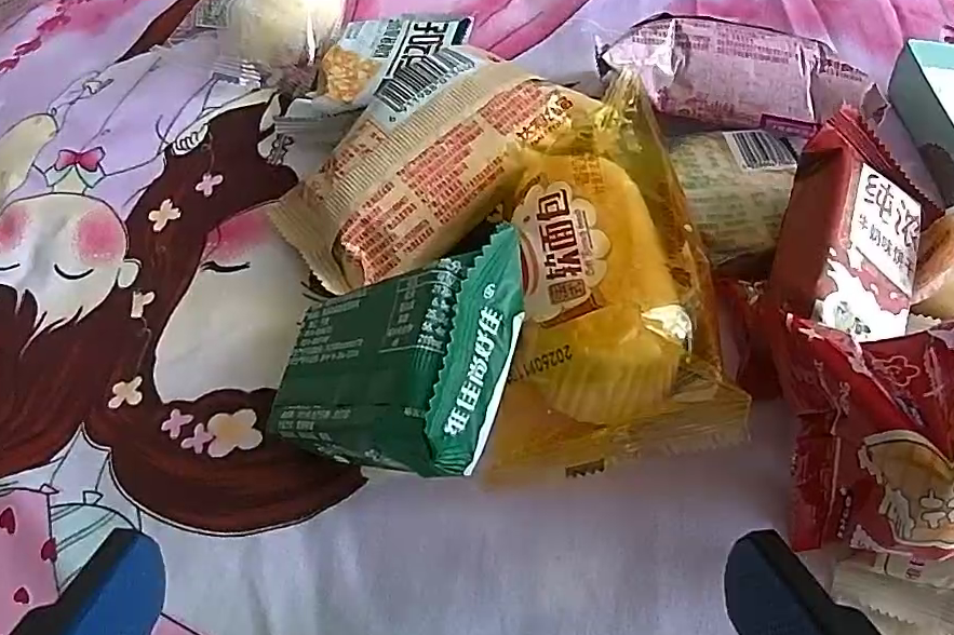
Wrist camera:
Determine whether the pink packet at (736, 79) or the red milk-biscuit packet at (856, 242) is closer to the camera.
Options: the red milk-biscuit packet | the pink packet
the red milk-biscuit packet
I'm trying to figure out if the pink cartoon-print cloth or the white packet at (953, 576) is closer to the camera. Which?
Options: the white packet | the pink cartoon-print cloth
the white packet
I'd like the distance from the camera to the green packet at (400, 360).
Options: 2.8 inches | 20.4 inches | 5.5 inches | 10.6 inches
5.5 inches
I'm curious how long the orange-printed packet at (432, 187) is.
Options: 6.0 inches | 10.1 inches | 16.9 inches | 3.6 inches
3.6 inches
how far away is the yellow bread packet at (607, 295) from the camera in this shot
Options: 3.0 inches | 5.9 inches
5.9 inches
